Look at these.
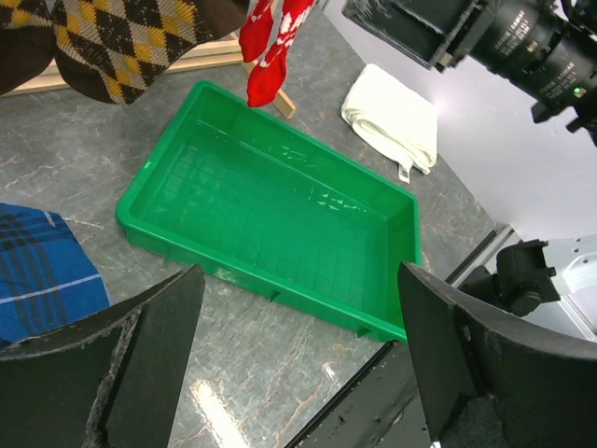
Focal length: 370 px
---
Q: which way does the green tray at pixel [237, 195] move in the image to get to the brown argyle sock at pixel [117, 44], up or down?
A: up
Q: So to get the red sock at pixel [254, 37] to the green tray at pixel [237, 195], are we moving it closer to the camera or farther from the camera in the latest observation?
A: farther
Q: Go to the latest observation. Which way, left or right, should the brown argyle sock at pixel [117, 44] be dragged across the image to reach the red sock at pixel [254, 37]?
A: right
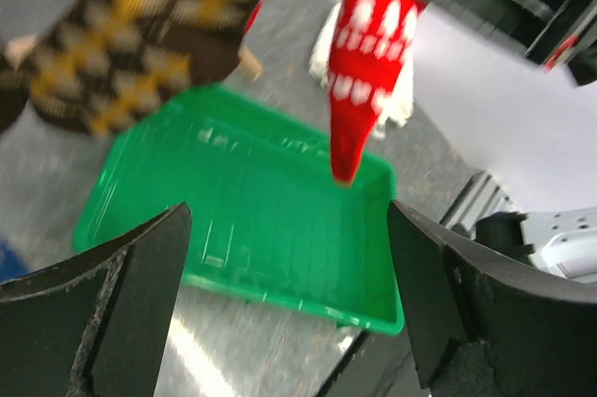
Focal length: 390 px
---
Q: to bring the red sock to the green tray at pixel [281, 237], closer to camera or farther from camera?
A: farther
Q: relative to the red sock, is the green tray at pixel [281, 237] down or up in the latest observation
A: down
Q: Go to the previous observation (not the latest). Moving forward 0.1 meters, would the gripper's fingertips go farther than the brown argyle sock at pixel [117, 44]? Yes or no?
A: No
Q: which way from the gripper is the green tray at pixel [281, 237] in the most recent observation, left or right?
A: left
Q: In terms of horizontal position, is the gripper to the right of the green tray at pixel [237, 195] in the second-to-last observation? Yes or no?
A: Yes
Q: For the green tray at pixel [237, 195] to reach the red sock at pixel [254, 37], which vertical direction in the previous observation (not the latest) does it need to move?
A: up
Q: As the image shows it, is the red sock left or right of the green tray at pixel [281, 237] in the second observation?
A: right
